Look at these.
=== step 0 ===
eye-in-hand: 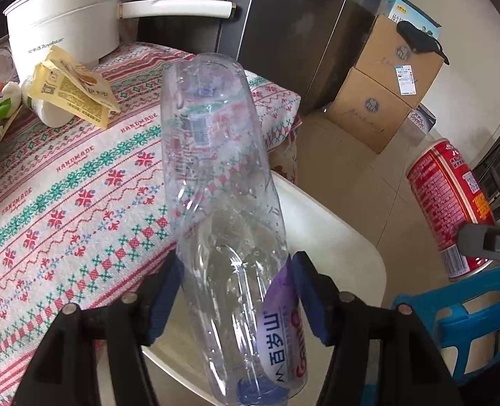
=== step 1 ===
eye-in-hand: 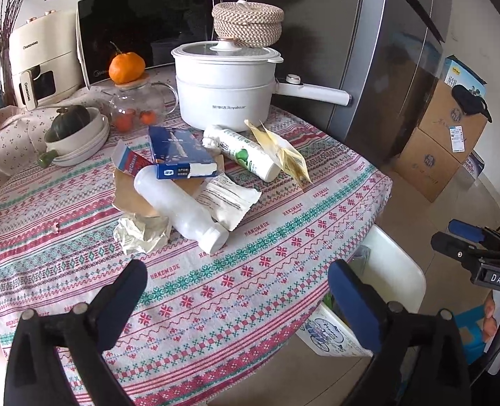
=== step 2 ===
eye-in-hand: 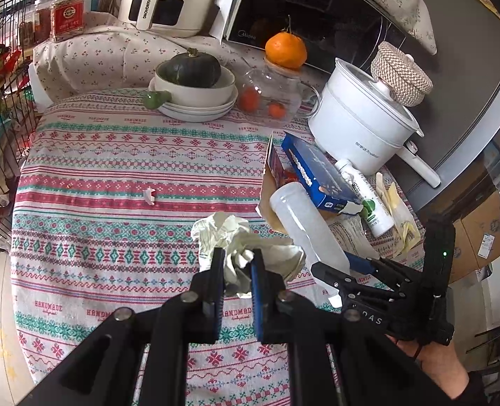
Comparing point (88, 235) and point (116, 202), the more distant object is point (116, 202).
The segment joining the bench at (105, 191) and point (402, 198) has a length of 65.9 cm.
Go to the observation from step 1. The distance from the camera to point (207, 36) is 45.8 cm.
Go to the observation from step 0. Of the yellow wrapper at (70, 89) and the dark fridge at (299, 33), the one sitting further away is the dark fridge.
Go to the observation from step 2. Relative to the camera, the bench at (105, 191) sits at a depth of 23.3 cm.
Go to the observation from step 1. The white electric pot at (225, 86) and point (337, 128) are 37.7 cm apart.
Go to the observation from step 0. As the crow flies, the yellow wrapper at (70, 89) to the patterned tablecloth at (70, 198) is 10.3 cm.
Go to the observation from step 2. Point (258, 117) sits 43.4 cm from the camera.
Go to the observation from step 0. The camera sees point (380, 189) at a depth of 74.3 cm.
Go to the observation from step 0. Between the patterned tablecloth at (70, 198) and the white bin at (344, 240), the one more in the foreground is the patterned tablecloth.
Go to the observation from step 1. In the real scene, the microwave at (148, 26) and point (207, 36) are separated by 17.3 cm, point to point.
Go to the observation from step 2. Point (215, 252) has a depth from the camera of 10.7 cm.
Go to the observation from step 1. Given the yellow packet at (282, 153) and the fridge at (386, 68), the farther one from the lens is the fridge.
